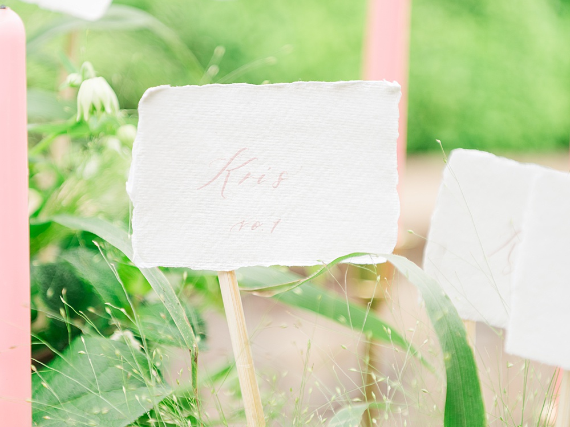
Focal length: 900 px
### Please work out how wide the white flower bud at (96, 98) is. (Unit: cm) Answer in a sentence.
The real width of the white flower bud at (96, 98) is roughly 1.8 centimeters.

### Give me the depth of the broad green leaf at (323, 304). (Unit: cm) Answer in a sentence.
From where the picture was taken, the broad green leaf at (323, 304) is about 41.0 centimeters away.

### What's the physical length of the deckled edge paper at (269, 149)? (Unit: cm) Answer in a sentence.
The real-world length of the deckled edge paper at (269, 149) comes to approximately 10.5 centimeters.

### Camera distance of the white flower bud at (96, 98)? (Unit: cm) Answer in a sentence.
Relative to the camera, the white flower bud at (96, 98) sits at a depth of 41.4 centimeters.

